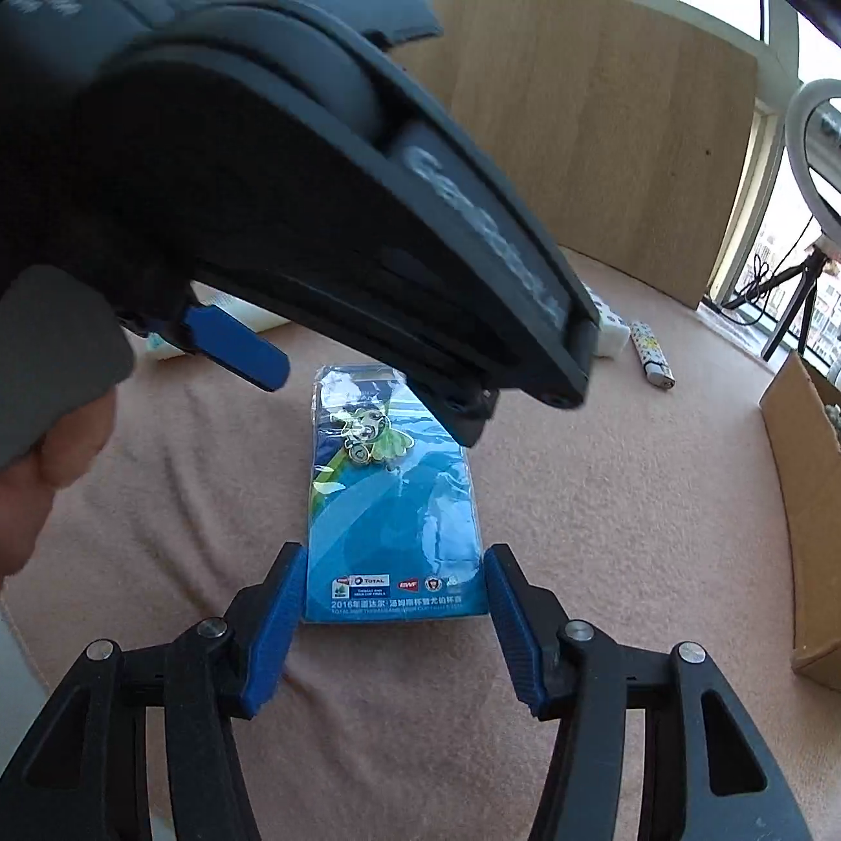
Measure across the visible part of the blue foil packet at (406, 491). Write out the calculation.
Real size ≈ 5.5 cm
Endpoints: (310, 494), (472, 490)
Size in pixels = √((472 - 310)² + (494 - 490)²) = 162 px
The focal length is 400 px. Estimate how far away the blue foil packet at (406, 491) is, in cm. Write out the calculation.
Depth = focal length · real size / size in pixels = 400 · 5.5 / 162 = 13.6 cm
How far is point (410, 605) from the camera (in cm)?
11.1
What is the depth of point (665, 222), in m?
0.34
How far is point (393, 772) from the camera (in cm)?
8.8
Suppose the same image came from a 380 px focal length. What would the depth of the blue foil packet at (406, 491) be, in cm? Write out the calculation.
Depth = focal length · real size / size in pixels = 380 · 5.5 / 162 = 12.9 cm
